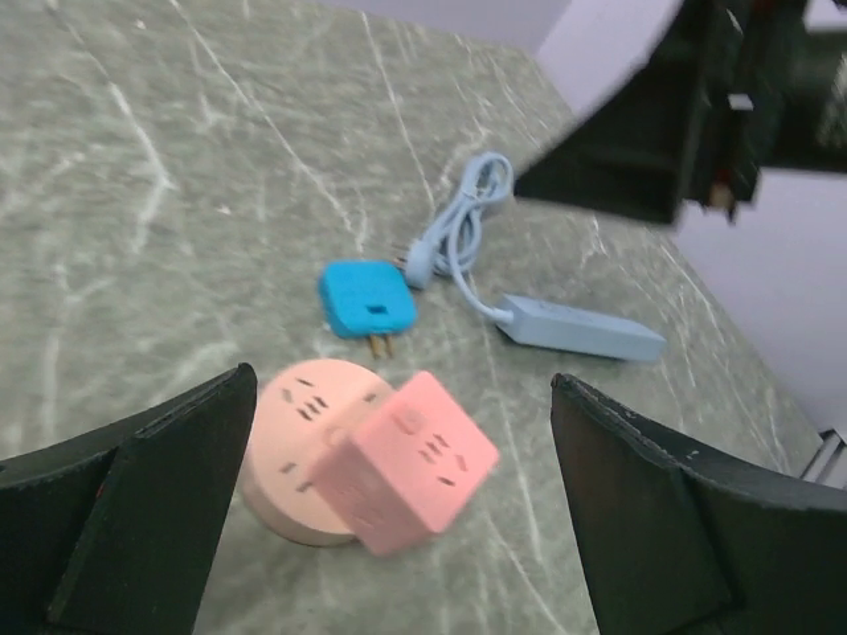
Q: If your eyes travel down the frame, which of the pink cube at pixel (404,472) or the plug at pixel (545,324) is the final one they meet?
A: the pink cube
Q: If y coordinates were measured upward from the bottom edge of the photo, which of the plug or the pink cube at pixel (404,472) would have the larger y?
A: the plug
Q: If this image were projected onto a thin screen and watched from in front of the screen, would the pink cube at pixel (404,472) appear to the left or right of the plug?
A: left
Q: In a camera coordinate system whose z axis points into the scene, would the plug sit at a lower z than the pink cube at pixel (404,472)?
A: no
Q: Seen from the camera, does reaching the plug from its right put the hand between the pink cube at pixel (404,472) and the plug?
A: no
